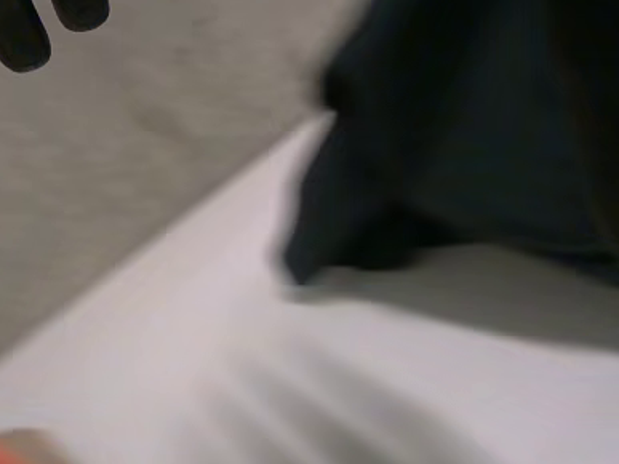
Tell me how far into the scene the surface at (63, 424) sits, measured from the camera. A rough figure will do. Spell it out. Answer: Four hundred twenty-one millimetres.
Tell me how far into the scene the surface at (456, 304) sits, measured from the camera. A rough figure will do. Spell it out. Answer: Three hundred thirteen millimetres.
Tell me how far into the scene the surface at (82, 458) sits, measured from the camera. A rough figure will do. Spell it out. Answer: Three hundred seventy-two millimetres.
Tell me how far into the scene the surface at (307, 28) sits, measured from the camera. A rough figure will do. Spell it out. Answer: Seven hundred fifty-six millimetres.
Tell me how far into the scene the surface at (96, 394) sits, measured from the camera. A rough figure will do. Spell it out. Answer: Four hundred thirty-four millimetres.
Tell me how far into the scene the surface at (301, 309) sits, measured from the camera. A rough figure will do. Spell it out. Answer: Three hundred eighty-three millimetres.
